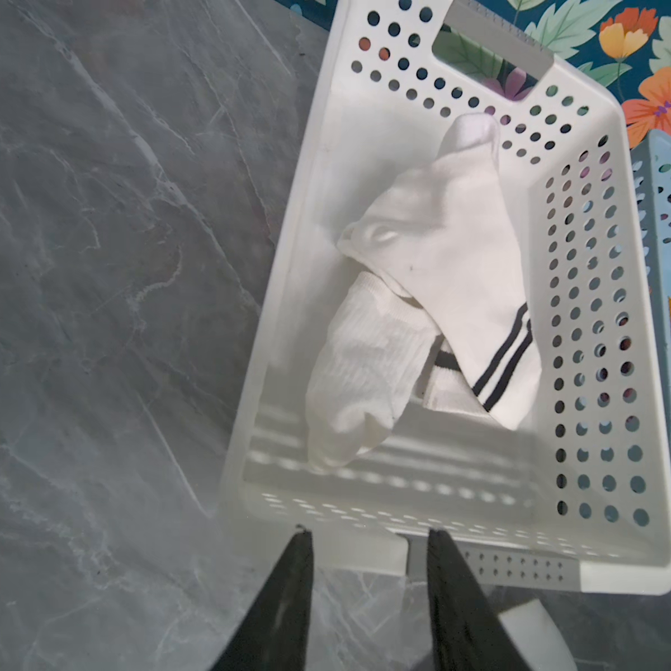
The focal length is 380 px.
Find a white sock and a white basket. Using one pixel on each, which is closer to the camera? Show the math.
White sock: at (381, 334), depth ≈ 20.6 cm
White basket: at (527, 495), depth ≈ 24.7 cm
Comparison: 20.6 < 24.7
Closer: white sock
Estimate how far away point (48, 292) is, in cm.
18.2
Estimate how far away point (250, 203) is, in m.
0.23
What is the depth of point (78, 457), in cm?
16.8
